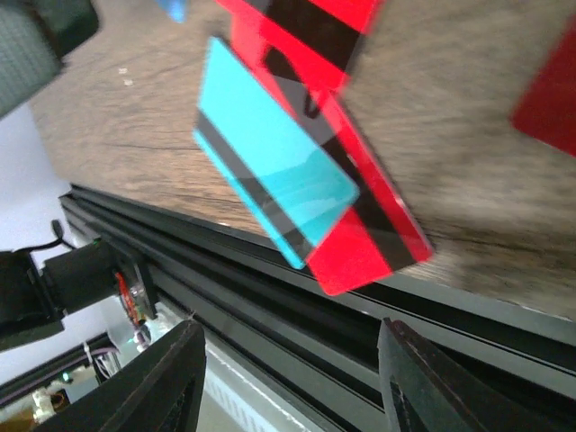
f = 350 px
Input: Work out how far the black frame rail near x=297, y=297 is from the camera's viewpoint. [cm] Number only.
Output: 18.5
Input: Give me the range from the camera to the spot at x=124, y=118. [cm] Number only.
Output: 24.2
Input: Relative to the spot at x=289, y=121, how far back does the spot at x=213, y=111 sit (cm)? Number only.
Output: 3.3
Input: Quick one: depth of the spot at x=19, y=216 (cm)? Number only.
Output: 57.5
